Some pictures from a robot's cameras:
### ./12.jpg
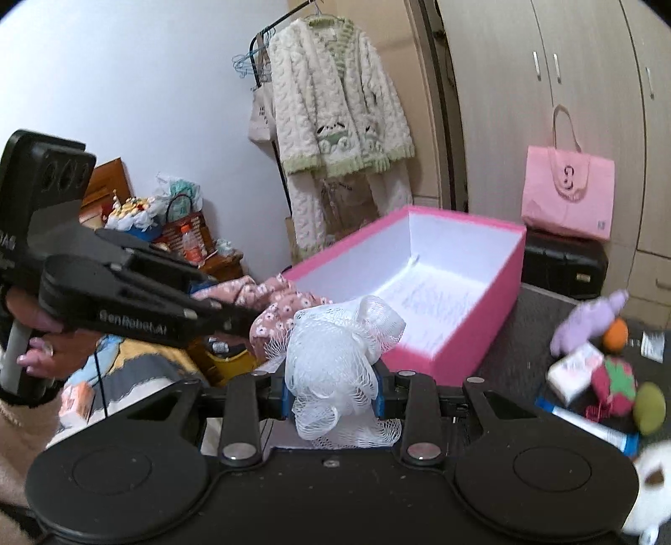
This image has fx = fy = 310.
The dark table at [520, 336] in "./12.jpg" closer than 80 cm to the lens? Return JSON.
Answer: {"value": true}
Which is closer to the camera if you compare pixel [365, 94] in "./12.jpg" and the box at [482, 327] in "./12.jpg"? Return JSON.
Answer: {"value": "box at [482, 327] in \"./12.jpg\""}
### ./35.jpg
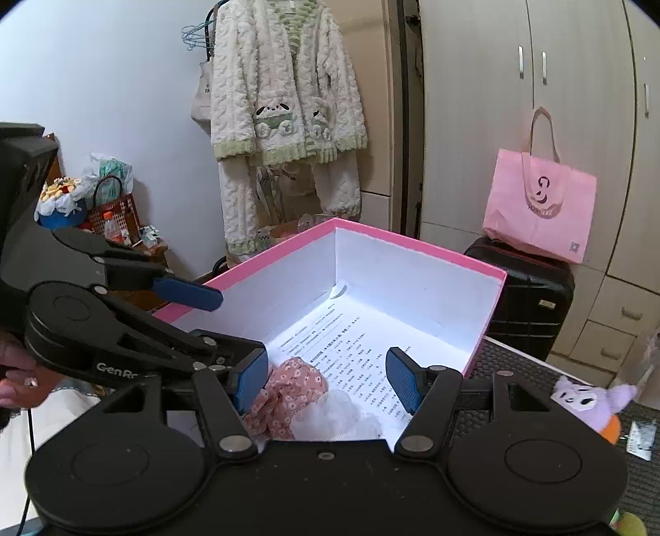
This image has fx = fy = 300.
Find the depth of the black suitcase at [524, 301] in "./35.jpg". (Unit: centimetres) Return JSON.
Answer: {"value_cm": 71.1}
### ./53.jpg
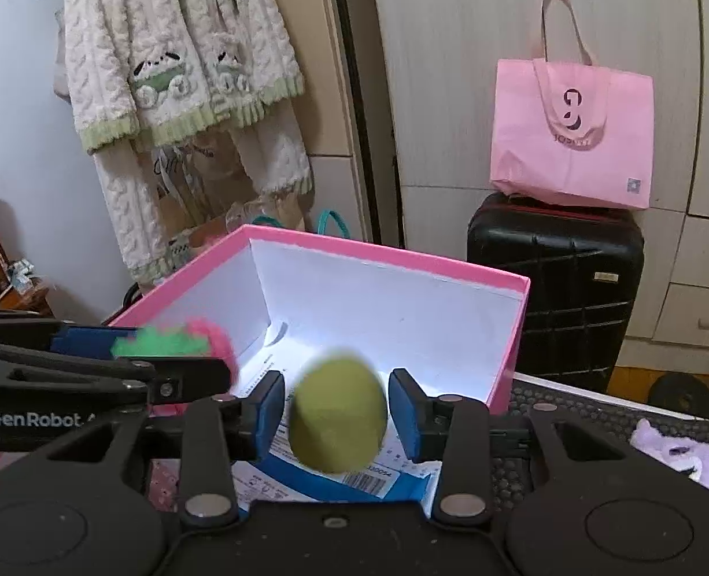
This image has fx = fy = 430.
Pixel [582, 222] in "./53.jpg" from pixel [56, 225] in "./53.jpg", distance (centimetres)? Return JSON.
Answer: {"value_cm": 147.4}
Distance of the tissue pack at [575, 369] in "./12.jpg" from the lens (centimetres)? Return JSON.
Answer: {"value_cm": 25.3}
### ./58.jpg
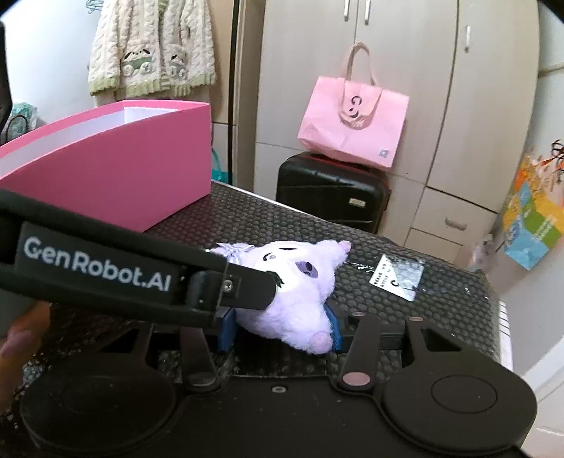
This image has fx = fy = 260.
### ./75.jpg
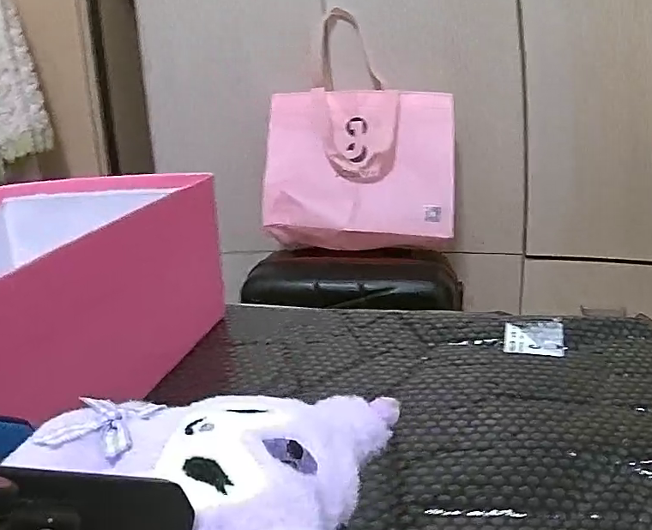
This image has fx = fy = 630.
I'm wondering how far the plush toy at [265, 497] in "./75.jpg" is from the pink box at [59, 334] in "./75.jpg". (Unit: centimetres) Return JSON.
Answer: {"value_cm": 19.1}
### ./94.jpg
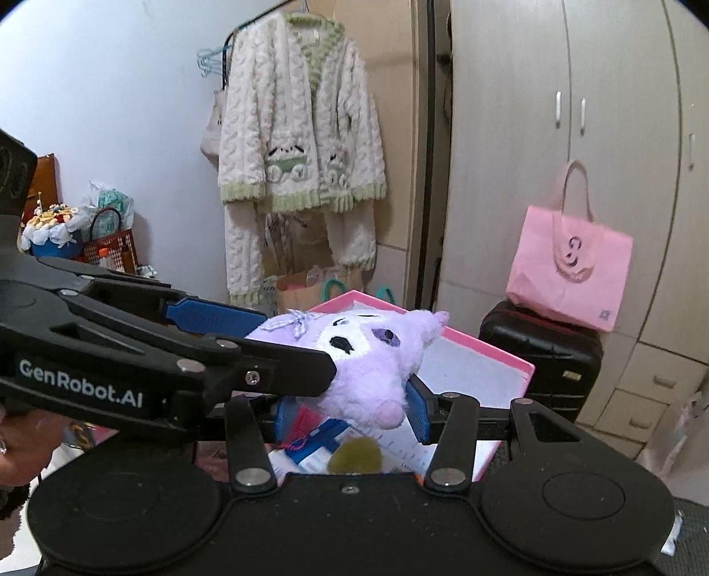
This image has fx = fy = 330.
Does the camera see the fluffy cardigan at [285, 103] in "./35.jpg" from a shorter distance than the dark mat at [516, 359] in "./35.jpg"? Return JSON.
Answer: {"value": false}
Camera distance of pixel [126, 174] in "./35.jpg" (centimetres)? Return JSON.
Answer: {"value_cm": 100.7}
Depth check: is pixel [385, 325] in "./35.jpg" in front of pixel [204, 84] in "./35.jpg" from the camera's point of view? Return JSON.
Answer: {"value": true}
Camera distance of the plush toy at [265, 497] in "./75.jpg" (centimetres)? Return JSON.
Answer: {"value_cm": 12.2}
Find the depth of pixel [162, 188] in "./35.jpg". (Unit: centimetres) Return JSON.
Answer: {"value_cm": 123.5}
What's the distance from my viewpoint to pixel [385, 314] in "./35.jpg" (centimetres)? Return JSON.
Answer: {"value_cm": 37.1}
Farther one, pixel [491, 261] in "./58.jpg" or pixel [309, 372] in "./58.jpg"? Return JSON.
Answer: {"value": "pixel [491, 261] in \"./58.jpg\""}
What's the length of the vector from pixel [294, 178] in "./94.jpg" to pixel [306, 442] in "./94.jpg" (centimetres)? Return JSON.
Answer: {"value_cm": 78.3}
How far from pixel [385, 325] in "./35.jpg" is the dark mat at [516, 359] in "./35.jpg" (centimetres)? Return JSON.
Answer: {"value_cm": 16.5}
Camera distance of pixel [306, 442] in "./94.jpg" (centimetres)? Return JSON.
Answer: {"value_cm": 28.3}
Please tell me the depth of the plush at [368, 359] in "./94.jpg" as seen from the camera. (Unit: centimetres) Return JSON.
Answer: {"value_cm": 13.0}
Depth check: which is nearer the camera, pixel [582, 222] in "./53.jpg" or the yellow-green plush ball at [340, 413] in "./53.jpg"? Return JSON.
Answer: {"value": "yellow-green plush ball at [340, 413] in \"./53.jpg\""}
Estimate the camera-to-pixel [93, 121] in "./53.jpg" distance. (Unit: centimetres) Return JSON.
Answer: {"value_cm": 67.2}
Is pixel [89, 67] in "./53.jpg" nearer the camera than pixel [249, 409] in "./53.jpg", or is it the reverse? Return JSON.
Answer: {"value": "pixel [249, 409] in \"./53.jpg\""}
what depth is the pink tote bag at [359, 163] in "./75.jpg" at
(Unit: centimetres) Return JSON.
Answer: {"value_cm": 105.8}
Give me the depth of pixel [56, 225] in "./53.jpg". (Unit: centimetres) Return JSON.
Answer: {"value_cm": 116.6}
